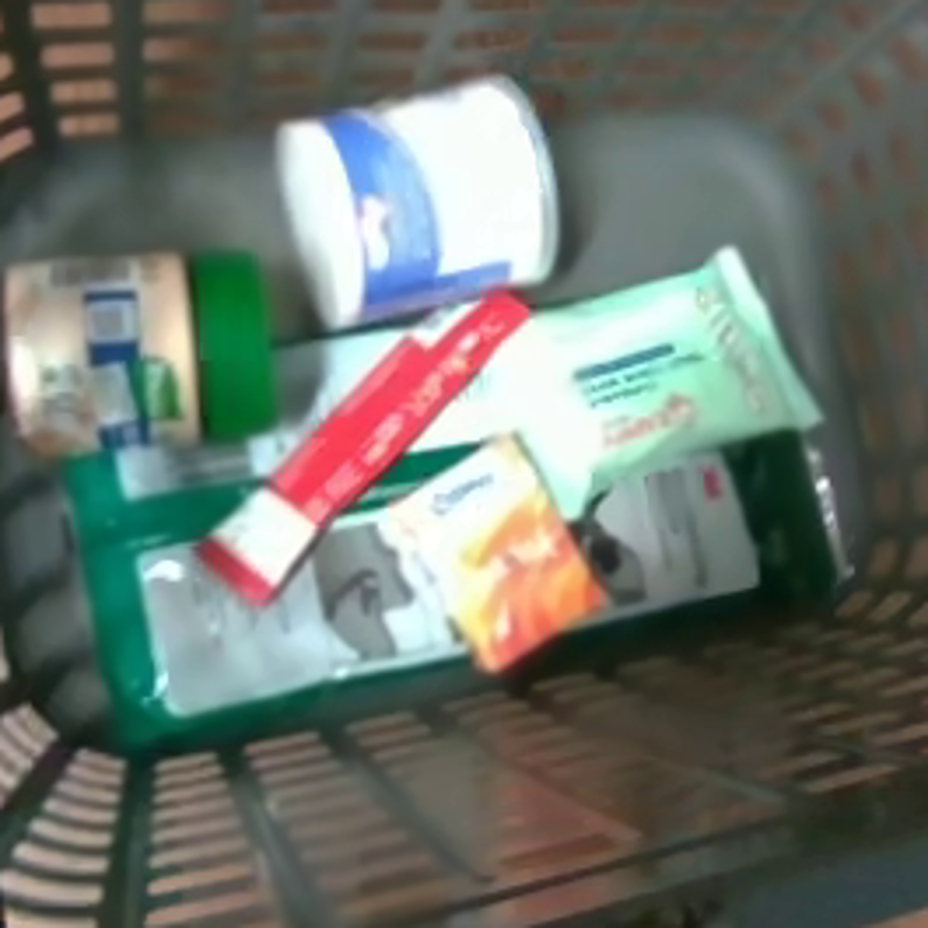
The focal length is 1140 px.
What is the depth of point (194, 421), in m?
0.382
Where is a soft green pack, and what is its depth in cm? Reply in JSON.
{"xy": [684, 383], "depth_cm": 46.1}
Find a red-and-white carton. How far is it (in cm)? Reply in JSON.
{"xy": [369, 442], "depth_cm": 42.9}
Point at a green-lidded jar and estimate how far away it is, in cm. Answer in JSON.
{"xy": [134, 348], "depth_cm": 36.4}
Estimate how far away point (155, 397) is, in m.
0.371
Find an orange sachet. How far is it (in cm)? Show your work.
Position in the image: (509, 551)
Edges: (443, 474), (544, 638)
Size in the image = √((544 − 443)² + (638 − 474)²) = 193 px
Actual size ≈ 7.1 cm
Depth = focal length × actual size ÷ size in the image = 1140 × 7.1 ÷ 193 = 41.9 cm
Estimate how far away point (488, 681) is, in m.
0.437
